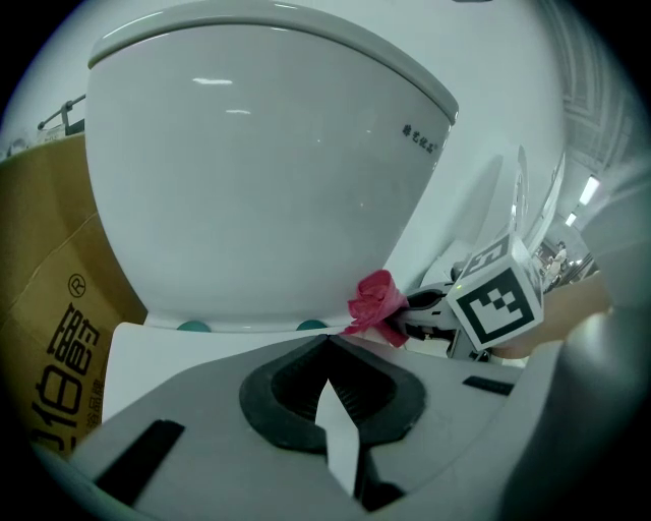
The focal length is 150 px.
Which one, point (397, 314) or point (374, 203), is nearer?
point (374, 203)

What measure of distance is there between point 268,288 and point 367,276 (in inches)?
5.15

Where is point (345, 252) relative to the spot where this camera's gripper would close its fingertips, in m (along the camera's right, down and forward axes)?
(0.013, -0.060, 0.058)

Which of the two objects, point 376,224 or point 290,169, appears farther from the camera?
point 376,224

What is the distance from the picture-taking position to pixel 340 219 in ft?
0.46

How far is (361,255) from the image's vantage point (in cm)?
17.9

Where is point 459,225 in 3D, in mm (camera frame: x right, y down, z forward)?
(582, -149, 542)

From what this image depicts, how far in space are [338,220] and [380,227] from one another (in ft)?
0.17

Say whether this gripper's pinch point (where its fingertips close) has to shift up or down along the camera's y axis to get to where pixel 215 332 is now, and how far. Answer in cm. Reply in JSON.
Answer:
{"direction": "down", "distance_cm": 4.5}

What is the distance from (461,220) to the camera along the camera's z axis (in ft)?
1.72

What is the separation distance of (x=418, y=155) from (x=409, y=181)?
27 mm

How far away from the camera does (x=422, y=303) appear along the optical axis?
0.21 meters

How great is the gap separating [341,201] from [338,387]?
145 millimetres

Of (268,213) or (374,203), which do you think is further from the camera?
(374,203)

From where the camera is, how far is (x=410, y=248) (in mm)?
532

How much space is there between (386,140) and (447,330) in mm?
184

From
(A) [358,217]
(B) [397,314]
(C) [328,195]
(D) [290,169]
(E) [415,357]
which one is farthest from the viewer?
(B) [397,314]

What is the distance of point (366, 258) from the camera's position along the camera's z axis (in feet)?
0.61

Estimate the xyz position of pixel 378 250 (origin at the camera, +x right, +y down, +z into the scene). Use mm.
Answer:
(64, -10, 182)

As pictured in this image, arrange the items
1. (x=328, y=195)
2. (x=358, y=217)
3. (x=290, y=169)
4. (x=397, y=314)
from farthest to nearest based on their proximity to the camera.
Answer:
(x=397, y=314) > (x=358, y=217) > (x=328, y=195) > (x=290, y=169)

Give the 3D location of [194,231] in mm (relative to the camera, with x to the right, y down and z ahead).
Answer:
(-111, -24, 106)

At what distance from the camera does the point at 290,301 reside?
7.65 inches

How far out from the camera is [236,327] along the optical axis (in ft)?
0.61

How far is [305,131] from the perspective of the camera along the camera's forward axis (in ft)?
0.28

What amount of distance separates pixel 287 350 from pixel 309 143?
134 mm

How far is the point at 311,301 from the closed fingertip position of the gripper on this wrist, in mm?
101

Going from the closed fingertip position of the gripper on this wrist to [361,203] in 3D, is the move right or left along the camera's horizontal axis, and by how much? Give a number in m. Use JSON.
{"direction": "right", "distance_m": 0.024}
